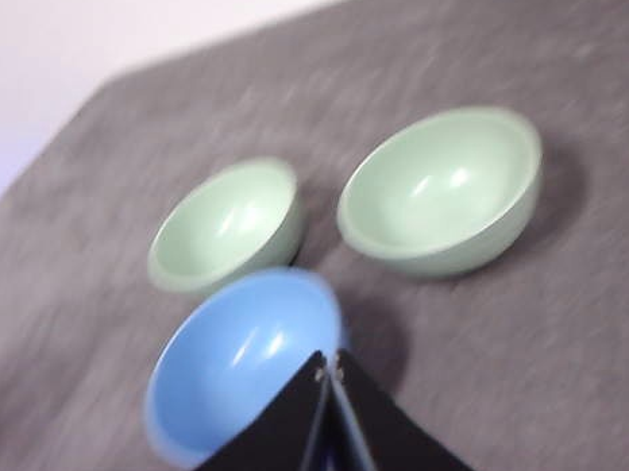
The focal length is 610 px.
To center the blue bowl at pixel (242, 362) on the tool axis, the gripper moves 62 millimeters to the left and 158 millimeters down.
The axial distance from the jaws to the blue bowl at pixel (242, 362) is 257 millimeters.
